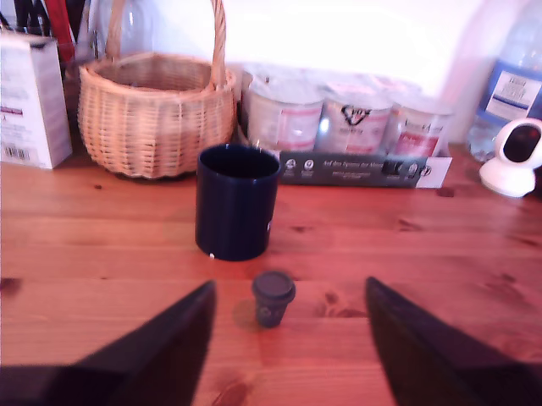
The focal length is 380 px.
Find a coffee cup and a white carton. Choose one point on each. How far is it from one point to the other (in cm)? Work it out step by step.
Coffee cup: at (238, 202), depth ≈ 35.3 cm
White carton: at (30, 96), depth ≈ 43.8 cm
Gap in the image plane ≈ 27.1 cm
Depth gap = 43.8 - 35.3 = 8.5 cm
Straight-line distance = √(gap in the image plane² + depth gap²) = √(27.1² + 8.5²) = 28.4 cm
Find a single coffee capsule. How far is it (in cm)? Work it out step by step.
Pixel: (273, 298)
Edge pixels: (271, 271), (279, 324)
Apparent size = √((279 - 271)² + (324 - 271)²) = 54 px
Physical size ≈ 4.6 cm
Depth = focal length · physical size / apparent size = 380 · 4.6 / 54 = 32.4 cm
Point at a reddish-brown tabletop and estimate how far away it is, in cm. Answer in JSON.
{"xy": [440, 255], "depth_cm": 45.1}
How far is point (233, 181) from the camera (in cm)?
34.2
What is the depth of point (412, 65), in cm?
69.2
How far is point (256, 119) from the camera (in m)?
0.51
